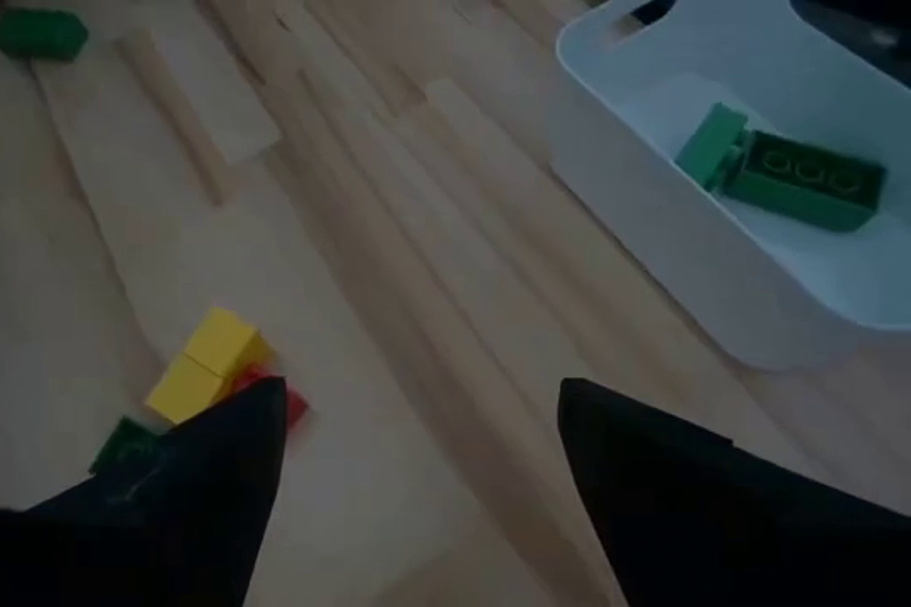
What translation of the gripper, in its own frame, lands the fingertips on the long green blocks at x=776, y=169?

right: 7.8 inches, up: 0.9 inches, forward: 7.8 inches

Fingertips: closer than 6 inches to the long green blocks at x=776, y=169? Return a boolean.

false

